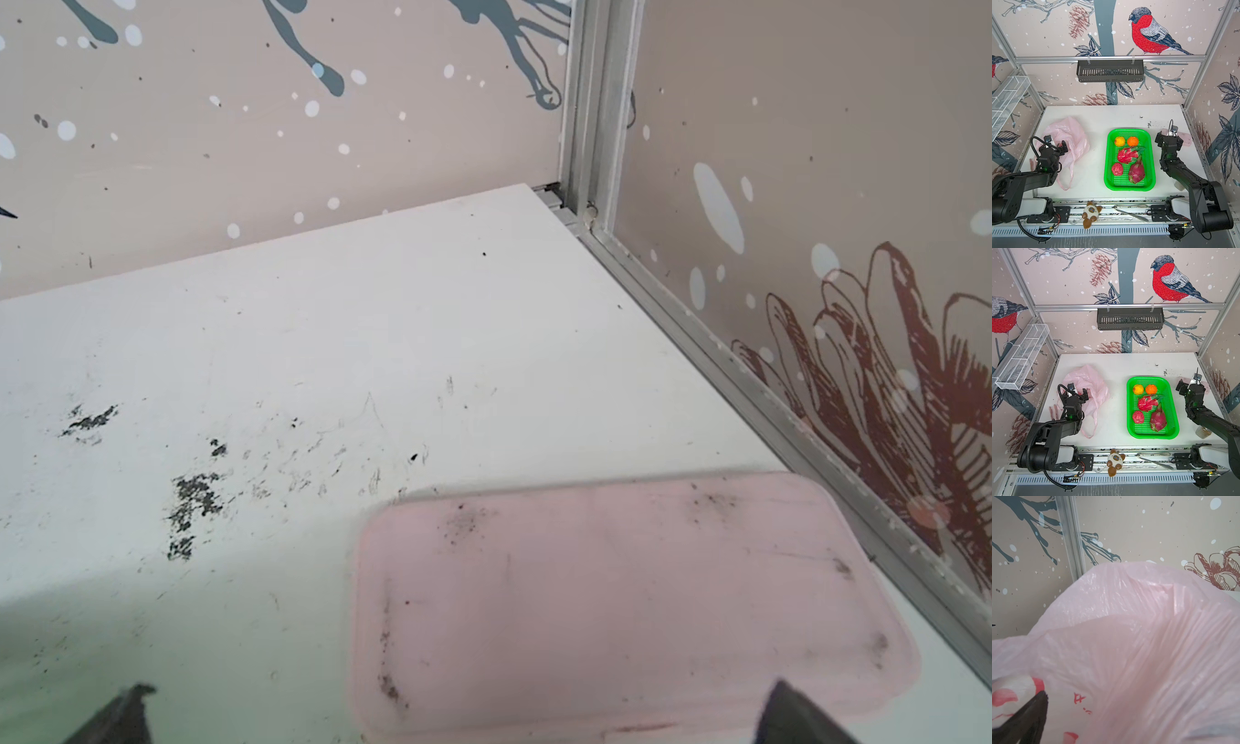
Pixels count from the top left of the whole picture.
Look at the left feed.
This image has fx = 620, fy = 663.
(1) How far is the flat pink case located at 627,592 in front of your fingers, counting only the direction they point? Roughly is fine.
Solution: 11 cm along the approach axis.
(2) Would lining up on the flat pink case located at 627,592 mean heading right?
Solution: yes
